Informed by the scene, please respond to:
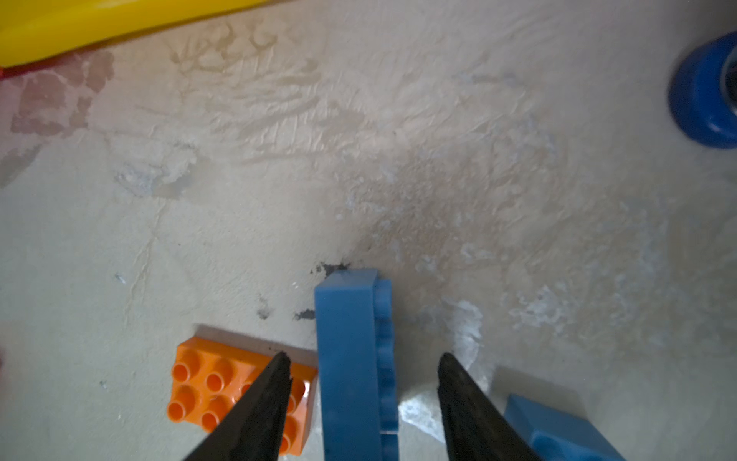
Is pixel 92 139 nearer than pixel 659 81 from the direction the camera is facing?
No

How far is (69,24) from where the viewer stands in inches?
3.66

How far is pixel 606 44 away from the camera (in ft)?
0.326

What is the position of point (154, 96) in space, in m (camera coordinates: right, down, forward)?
(-0.102, -0.059, 0.126)

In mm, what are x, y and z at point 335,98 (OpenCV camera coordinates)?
(-13, -53, 114)

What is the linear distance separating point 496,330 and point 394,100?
99mm

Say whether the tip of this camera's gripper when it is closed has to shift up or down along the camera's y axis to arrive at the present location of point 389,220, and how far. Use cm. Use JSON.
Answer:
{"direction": "up", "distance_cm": 5.3}

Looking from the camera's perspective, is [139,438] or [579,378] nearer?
[579,378]

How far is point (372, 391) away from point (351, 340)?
0.017 metres

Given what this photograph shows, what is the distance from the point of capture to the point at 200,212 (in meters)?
0.124

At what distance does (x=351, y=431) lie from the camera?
0.085 meters

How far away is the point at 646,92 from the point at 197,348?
0.207 m

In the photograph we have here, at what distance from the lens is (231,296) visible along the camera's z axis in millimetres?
122

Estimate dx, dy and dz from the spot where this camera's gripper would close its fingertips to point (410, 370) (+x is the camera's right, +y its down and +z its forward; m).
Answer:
(0.021, 0.007, 0.017)

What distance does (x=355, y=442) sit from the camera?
0.085 meters

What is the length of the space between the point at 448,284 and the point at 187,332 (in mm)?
125

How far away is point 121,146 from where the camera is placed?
12.9 centimetres

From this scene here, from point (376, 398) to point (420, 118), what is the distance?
0.100 metres

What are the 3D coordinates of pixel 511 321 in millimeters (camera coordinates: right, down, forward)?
(60, 36, 106)

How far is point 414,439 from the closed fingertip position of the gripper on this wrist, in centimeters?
4.6

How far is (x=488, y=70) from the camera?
10.5cm

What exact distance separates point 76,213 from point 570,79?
9.28 inches

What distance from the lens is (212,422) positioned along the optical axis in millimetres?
112

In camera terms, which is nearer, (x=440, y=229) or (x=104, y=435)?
(x=440, y=229)

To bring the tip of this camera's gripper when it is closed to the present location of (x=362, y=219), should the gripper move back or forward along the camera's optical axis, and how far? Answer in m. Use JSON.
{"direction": "forward", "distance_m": 0.019}
